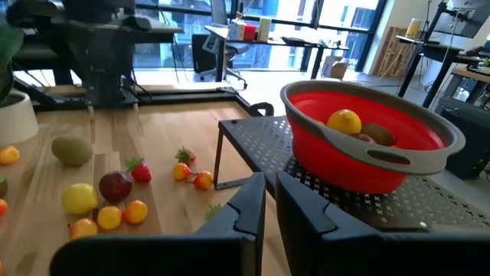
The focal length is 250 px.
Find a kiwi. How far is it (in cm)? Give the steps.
Location: (70, 148)
Opposite edges: (71, 137), (71, 165)
Size in the image = 165 - 137 = 28 px
True size ≈ 4.9 cm
Depth = focal length × true size / size in the image = 250 × 4.9 / 28 = 43.8 cm
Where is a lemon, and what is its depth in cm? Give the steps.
Location: (344, 121)
Opposite edges: (332, 115), (360, 127)
Size in the image = √((360 - 332)² + (127 - 115)²) = 30 px
True size ≈ 3.9 cm
Depth = focal length × true size / size in the image = 250 × 3.9 / 30 = 32.5 cm
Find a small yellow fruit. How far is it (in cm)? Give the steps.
Location: (109, 215)
Opposite edges: (109, 206), (109, 229)
Size in the image = 229 - 206 = 23 px
True size ≈ 3.1 cm
Depth = focal length × true size / size in the image = 250 × 3.1 / 23 = 33.7 cm
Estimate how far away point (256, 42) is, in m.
2.45
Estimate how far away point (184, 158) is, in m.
0.49
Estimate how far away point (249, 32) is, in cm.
245.7
